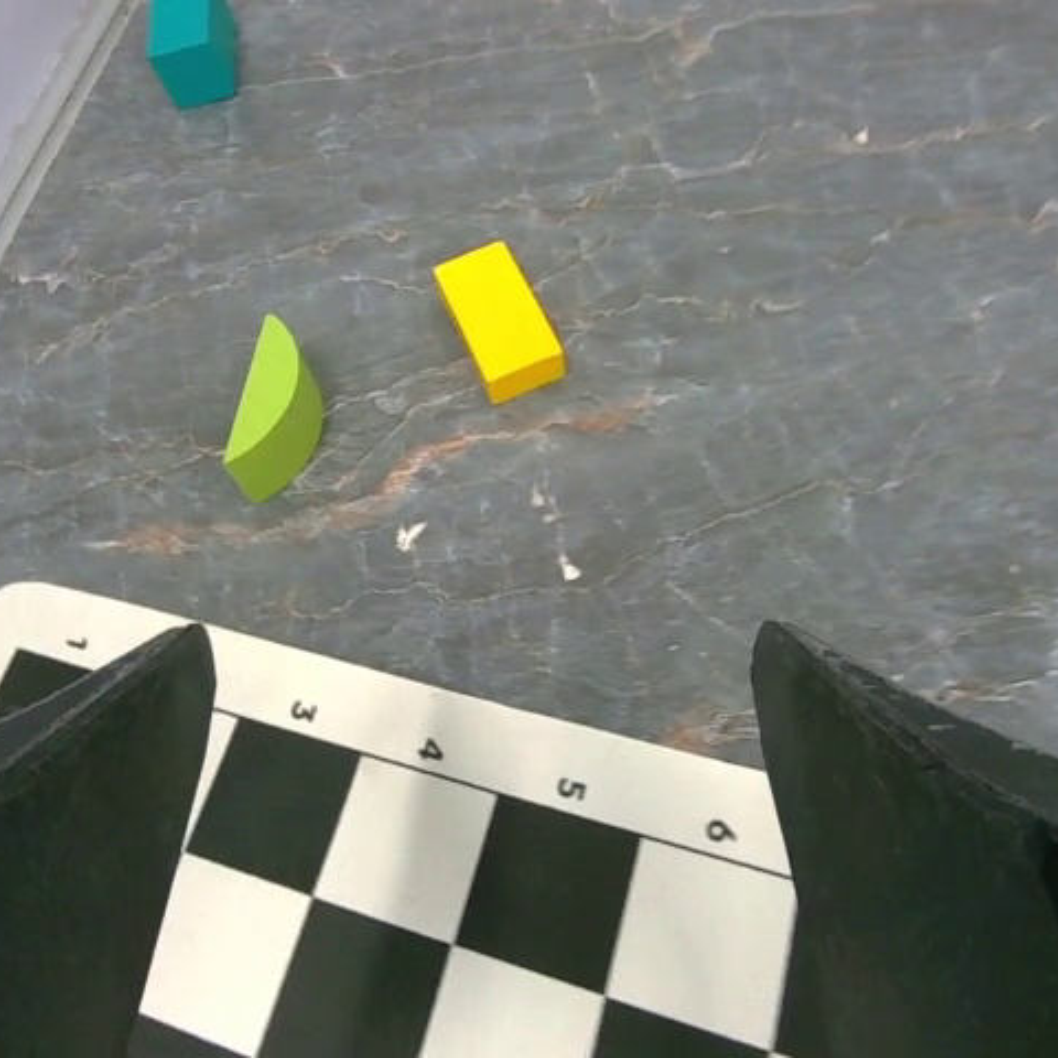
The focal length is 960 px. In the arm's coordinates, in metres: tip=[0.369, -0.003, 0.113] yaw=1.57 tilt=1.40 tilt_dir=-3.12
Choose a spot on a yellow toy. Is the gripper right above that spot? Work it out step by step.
Yellow toy: pixel (516, 351)
Going straight down, the gripper lands at: (545, 806)
Offset right in the image ≈ -0.003 m
Offset up in the image ≈ 0.130 m
Image right, in the arm's axes = (cos(yaw), sin(yaw)) = (cos(1.57), sin(1.57)) = (0.001, 1.000)
Image up, in the arm's axes = (-sin(yaw), cos(yaw)) = (-1.000, 0.001)
Move = offset right × image right + offset up × image up = -0.003 × (0.001, 1.000) + 0.130 × (-1.000, 0.001) = (-0.130, -0.003) m
Target = tip + move = (0.369, -0.003) + (-0.130, -0.003) = (0.239, -0.006) m
Distance to move = √((-0.130)² + (-0.003)²) = 0.130 m
Lined up (within 0.02 m)? 0.130 ≥ 0.02, so no
